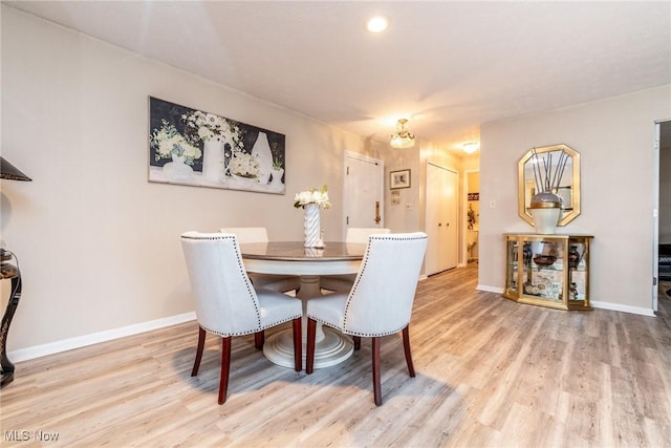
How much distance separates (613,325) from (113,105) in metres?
4.64

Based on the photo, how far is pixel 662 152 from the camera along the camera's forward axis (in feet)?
16.1

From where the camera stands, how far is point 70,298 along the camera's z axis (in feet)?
6.86

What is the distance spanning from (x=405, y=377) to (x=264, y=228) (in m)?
1.97

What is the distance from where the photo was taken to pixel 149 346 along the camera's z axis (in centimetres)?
212

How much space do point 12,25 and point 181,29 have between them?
1.01 m

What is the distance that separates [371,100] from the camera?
319 centimetres

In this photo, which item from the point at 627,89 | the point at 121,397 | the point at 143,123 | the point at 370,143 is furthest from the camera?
the point at 370,143

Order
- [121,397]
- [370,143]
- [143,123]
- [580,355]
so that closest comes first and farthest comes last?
[121,397] → [580,355] → [143,123] → [370,143]

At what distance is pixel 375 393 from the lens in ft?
4.80

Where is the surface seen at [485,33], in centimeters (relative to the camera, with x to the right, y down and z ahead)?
(106, -134, 203)

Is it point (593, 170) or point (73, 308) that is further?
point (593, 170)

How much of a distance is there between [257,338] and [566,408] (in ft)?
6.07

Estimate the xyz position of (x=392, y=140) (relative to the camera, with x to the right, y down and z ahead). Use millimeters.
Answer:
(646, -948, 3270)

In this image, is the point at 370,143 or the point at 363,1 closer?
the point at 363,1

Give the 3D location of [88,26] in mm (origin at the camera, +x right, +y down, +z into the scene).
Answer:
(-1741, -1390, 2039)

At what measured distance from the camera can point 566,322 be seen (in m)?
2.71

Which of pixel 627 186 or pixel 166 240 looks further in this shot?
pixel 627 186

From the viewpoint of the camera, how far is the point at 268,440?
1228 mm

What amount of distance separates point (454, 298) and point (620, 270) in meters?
1.70

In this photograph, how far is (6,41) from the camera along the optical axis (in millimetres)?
1854

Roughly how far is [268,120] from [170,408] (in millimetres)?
2811

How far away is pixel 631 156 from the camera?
3.02m
